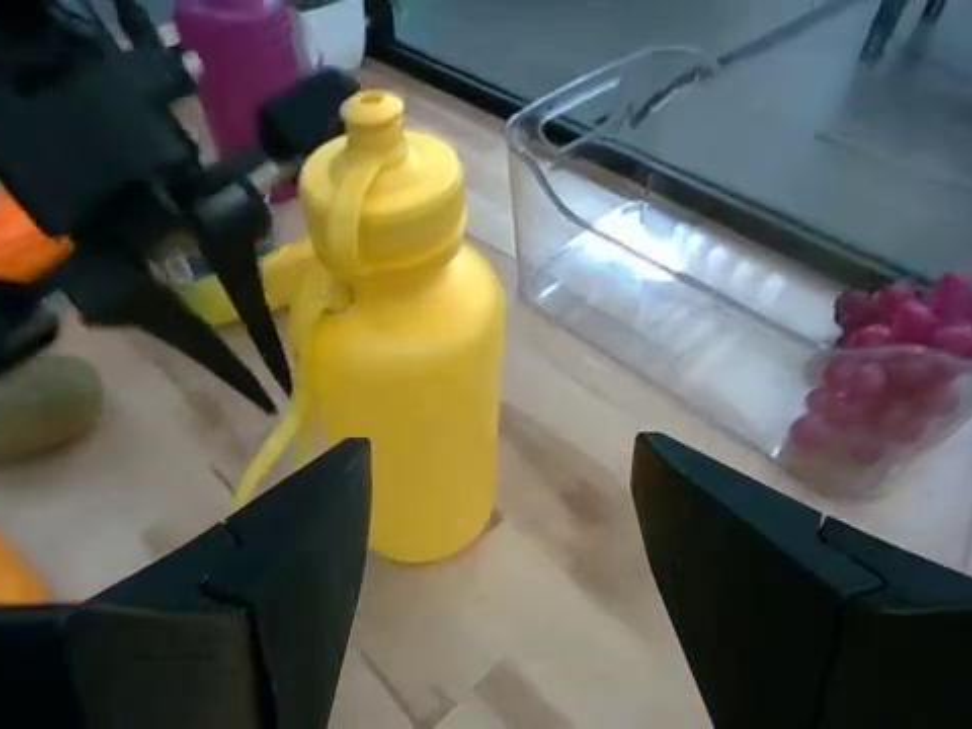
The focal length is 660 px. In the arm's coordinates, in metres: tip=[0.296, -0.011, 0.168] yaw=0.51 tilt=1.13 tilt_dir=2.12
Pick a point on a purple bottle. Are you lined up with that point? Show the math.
Purple bottle: pixel (239, 31)
Going straight down, the gripper lands: below the picture
Offset right in the picture ≈ -0.150 m
Offset up in the picture ≈ 0.365 m
Picture right, in the arm's axes = (cos(yaw), sin(yaw)) = (cos(0.51), sin(0.51)) = (0.873, 0.488)
Picture up, in the arm's axes = (-sin(yaw), cos(yaw)) = (-0.488, 0.873)
Move = offset right × picture right + offset up × picture up = -0.150 × (0.873, 0.488) + 0.365 × (-0.488, 0.873) = (-0.309, 0.245) m
Goal = tip + move = (0.296, -0.011) + (-0.309, 0.245) = (-0.013, 0.234) m
Distance to move = √((-0.309)² + 0.245²) = 0.394 m
Lined up (within 0.02 m)? 0.394 ≥ 0.02, so no
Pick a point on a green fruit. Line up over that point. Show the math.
Green fruit: pixel (15, 416)
Going straight down, the gripper lands: below the picture
Offset right in the picture ≈ -0.235 m
Offset up in the picture ≈ 0.135 m
Picture right, in the arm's axes = (cos(yaw), sin(yaw)) = (cos(0.51), sin(0.51)) = (0.873, 0.488)
Picture up, in the arm's axes = (-sin(yaw), cos(yaw)) = (-0.488, 0.873)
Move = offset right × picture right + offset up × picture up = -0.235 × (0.873, 0.488) + 0.135 × (-0.488, 0.873) = (-0.271, 0.003) m
Goal = tip + move = (0.296, -0.011) + (-0.271, 0.003) = (0.025, -0.008) m
Distance to move = √((-0.271)² + 0.003²) = 0.271 m
Lined up already (within 0.02 m)? 0.271 ≥ 0.02, so no
